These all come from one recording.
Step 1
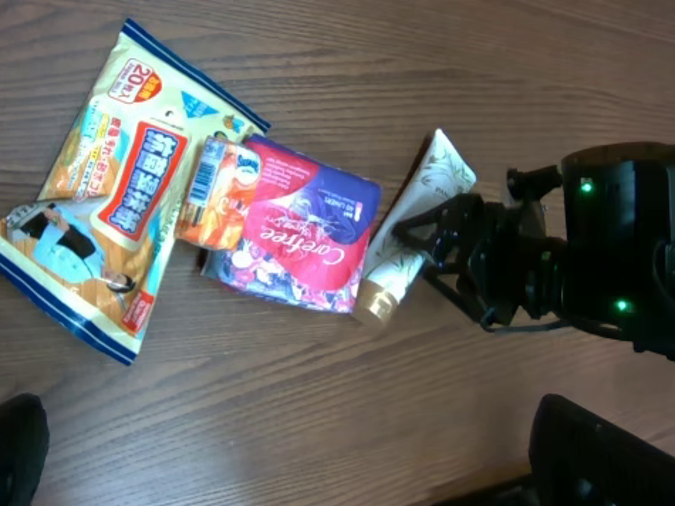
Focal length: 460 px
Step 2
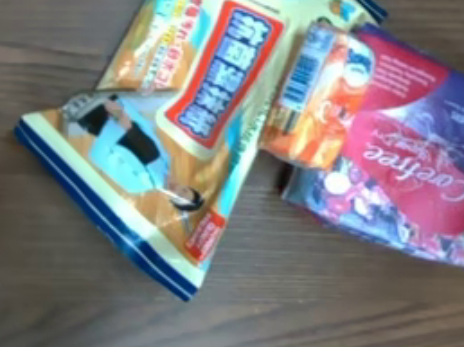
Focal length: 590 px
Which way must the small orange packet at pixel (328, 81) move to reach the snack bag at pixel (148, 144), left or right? left
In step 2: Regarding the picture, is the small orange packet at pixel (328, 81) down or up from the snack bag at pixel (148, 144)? up
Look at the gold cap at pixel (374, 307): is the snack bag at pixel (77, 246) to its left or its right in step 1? left
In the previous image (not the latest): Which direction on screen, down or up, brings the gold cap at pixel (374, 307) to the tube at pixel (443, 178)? up
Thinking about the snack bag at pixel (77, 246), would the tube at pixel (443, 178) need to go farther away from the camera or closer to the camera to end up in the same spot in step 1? closer
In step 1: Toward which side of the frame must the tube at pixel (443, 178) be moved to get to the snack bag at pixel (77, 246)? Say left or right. left
